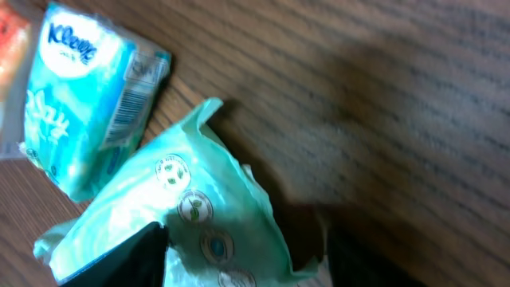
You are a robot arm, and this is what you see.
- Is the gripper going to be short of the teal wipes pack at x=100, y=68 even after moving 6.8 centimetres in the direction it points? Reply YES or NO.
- NO
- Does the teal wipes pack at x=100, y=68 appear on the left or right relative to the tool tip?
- My answer: left.
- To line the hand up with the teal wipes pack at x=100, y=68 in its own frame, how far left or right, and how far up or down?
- Shift 5.8 centimetres left and 5.6 centimetres up.
